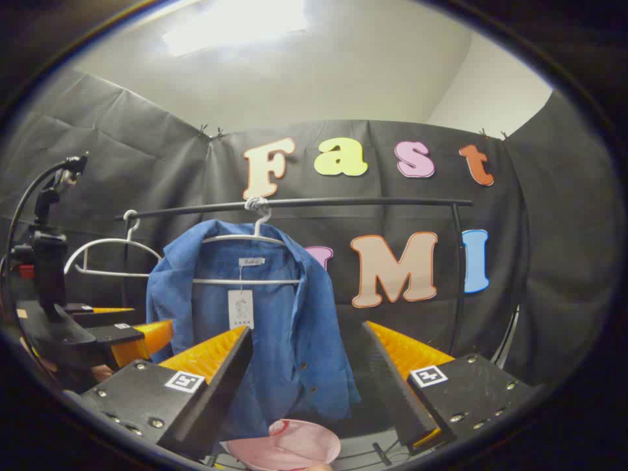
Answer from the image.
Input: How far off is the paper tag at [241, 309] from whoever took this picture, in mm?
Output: 367 millimeters from the camera.
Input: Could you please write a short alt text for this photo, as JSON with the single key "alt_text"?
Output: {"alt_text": "Fisheye view past gripper jaws of a blue garment on a hanger, in front of a black backdrop with colourful letters."}
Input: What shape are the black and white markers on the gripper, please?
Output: The markers are square.
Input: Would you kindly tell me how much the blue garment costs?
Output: I'm afraid I can't tell the price of the blue garment from this photo.
